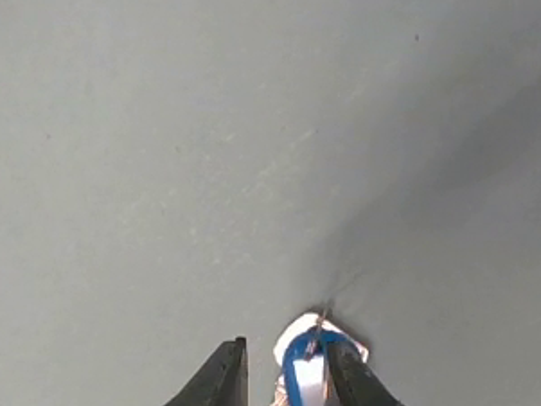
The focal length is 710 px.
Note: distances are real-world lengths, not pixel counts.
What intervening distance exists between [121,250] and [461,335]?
0.318 feet

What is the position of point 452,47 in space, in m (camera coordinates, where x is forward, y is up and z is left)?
(0.171, 0.037, -0.043)

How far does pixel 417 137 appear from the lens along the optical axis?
0.578 ft

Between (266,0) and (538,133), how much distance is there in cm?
7.4

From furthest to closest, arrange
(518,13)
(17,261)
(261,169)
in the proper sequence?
1. (17,261)
2. (261,169)
3. (518,13)

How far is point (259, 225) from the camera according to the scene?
190mm

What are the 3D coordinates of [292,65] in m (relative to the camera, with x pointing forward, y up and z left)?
(0.180, 0.034, -0.006)

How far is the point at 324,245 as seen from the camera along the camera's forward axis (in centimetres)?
18.7

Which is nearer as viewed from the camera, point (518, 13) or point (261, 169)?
point (518, 13)

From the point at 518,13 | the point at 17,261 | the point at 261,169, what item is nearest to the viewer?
the point at 518,13

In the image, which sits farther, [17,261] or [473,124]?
[17,261]

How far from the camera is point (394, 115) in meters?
0.18

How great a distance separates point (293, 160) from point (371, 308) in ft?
0.14

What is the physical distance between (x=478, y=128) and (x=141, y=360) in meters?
0.12

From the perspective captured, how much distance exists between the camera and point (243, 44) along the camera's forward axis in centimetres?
18.2

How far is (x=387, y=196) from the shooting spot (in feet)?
0.59

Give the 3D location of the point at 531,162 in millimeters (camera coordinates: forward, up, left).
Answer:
(171, 10, -64)

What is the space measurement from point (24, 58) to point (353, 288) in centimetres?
10.9

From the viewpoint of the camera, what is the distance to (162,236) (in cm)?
19.7

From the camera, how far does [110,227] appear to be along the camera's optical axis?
0.20m

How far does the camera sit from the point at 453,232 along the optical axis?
0.18 meters

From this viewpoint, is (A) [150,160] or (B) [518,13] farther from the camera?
(A) [150,160]
